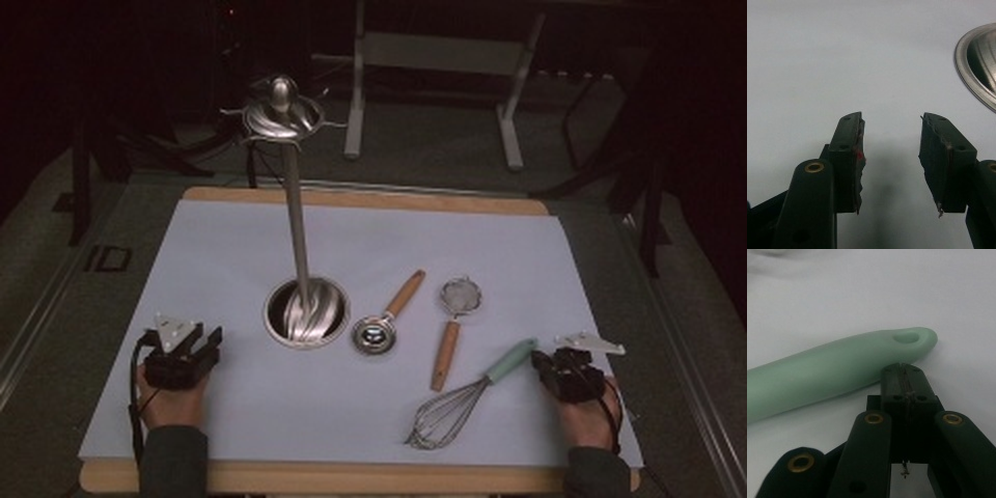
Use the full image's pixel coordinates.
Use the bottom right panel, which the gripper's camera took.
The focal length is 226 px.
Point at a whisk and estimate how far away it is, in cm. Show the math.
Pixel: (786, 380)
Edge pixels: (786, 357), (801, 405)
Apparent size = sqrt((801 - 786)^2 + (405 - 357)^2) = 50 px
Real size ≈ 2.5 cm
Distance = focal length * real size / apparent size = 226 * 2.5 / 50 = 11.3 cm
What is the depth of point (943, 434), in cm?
6.5
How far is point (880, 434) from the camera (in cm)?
6.3
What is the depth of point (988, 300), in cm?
14.9
